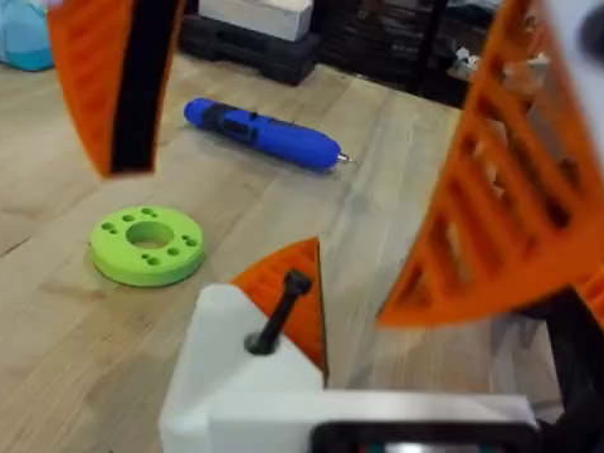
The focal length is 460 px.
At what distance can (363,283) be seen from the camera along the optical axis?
0.428 m

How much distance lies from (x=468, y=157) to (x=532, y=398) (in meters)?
0.318

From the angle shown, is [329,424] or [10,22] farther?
[10,22]

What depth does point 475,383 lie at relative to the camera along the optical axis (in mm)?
356

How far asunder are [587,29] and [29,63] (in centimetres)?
73.3

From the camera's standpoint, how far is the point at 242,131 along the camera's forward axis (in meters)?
0.589

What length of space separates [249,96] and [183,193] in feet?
1.011

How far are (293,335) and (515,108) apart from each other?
77mm

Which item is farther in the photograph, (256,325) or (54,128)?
(54,128)

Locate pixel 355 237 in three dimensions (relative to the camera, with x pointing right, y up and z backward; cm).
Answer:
(5.7, -1.1, -48.7)

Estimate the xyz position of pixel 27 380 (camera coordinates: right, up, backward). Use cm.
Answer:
(-17.0, -9.6, -29.1)

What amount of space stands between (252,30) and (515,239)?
0.814 m

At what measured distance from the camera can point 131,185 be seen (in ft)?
1.582

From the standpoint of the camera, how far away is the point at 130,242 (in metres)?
0.401

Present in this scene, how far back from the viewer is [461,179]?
0.367 feet

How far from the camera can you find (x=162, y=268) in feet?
1.200

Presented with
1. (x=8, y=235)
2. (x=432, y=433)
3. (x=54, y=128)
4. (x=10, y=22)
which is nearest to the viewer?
(x=432, y=433)

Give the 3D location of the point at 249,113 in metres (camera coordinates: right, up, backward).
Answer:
(-0.067, 0.145, -0.595)

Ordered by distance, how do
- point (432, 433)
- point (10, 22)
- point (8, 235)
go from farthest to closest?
point (10, 22), point (8, 235), point (432, 433)

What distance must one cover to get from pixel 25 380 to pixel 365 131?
56.7 centimetres

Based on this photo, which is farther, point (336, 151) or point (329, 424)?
point (336, 151)

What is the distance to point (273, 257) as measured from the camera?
15.4 centimetres

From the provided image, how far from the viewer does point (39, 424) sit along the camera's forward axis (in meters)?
0.271
